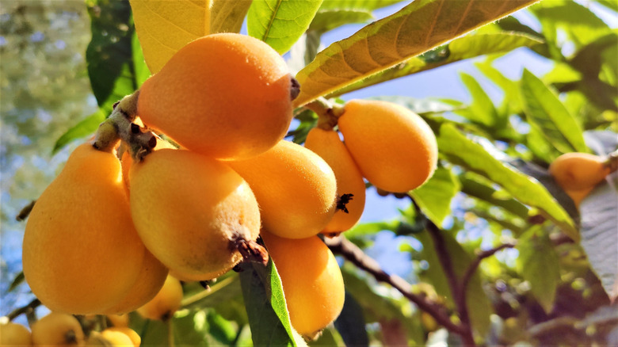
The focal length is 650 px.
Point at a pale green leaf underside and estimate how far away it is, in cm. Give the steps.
Location: (450, 56)
Edge pixels: (326, 96), (537, 39)
Size in the image = sqrt((537 - 326)^2 + (96 - 39)^2) = 219 px
True size ≈ 9.5 cm
Distance = focal length * true size / size in the image = 650 * 9.5 / 219 = 28.2 cm
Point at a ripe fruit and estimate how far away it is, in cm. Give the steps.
Location: (83, 237)
Edge pixels: (74, 313), (91, 146)
Size in the image = sqrt((91 - 74)^2 + (313 - 146)^2) = 168 px
True size ≈ 4.6 cm
Distance = focal length * true size / size in the image = 650 * 4.6 / 168 = 17.8 cm
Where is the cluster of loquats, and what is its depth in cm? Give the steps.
Location: (213, 188)
Edge pixels: (23, 252), (422, 122)
Size in the image = sqrt((422 - 23)^2 + (252 - 122)^2) = 420 px
True size ≈ 11.8 cm
Distance = focal length * true size / size in the image = 650 * 11.8 / 420 = 18.3 cm
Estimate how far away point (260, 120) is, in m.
0.18
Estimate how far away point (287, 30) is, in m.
0.24
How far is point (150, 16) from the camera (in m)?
0.21
